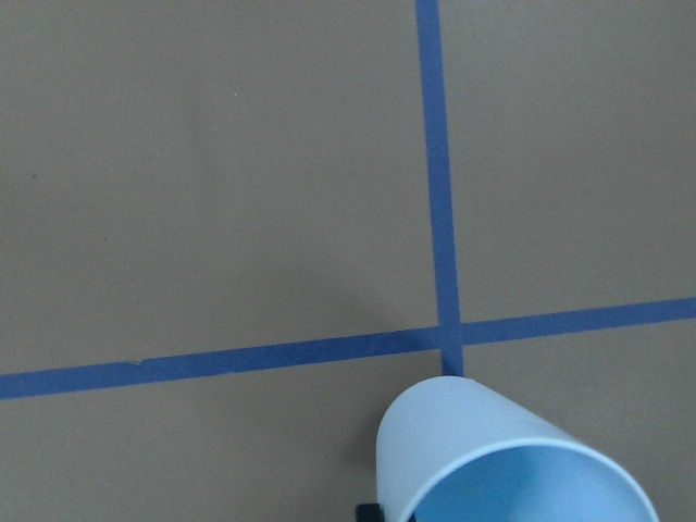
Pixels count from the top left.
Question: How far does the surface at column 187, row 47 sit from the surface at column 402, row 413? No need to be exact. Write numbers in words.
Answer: seven inches

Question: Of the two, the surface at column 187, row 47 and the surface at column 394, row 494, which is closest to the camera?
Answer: the surface at column 394, row 494

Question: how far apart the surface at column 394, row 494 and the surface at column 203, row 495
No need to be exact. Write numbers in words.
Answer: four inches

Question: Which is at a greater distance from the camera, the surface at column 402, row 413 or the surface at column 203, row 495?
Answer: the surface at column 203, row 495

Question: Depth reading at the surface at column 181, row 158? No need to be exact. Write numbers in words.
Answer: eight inches

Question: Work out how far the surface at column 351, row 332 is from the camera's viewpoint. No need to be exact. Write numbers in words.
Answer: nine inches

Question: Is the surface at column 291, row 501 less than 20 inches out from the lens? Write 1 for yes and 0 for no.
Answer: 1

